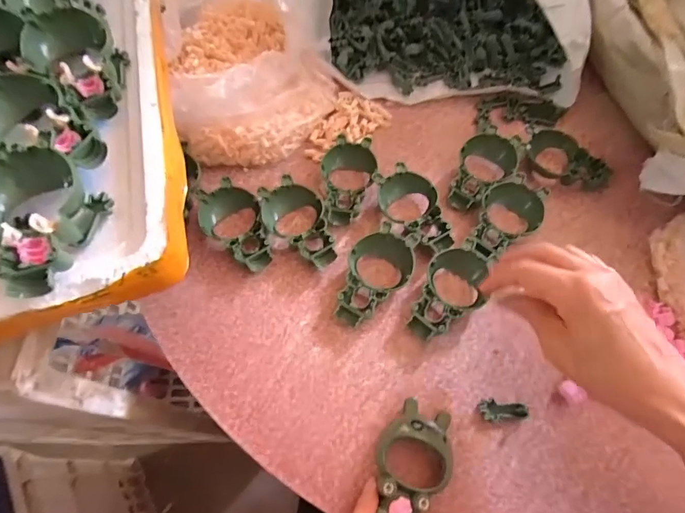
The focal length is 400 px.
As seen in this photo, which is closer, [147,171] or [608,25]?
[147,171]

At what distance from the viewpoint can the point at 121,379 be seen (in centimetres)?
109.1

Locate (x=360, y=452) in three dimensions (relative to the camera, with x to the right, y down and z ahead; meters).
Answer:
(0.015, 0.158, 0.322)

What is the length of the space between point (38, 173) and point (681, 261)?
20.93 inches

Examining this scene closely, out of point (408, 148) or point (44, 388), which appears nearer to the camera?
point (44, 388)

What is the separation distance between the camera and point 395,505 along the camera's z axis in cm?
29.2

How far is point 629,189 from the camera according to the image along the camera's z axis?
0.44 metres

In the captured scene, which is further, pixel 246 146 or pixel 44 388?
pixel 246 146

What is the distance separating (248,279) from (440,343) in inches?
7.51

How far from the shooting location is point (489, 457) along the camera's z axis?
0.32 m

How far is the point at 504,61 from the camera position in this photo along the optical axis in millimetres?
511

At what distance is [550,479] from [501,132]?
0.37 meters

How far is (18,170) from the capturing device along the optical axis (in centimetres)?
25.9

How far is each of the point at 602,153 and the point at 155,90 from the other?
47.4cm

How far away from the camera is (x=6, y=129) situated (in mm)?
293

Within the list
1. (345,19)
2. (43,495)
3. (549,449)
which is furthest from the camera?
(43,495)

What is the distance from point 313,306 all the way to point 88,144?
0.706ft

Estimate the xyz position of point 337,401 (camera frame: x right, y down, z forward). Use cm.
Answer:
(-0.4, 12.3, 34.0)

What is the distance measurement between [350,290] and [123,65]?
26.8 centimetres

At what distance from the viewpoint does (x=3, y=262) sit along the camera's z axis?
0.772 ft

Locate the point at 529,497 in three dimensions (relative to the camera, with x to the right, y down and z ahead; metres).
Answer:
(0.146, 0.187, 0.306)

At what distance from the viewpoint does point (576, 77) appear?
0.46 metres

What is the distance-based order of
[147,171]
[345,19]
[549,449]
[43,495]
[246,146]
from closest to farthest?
[147,171], [549,449], [246,146], [345,19], [43,495]
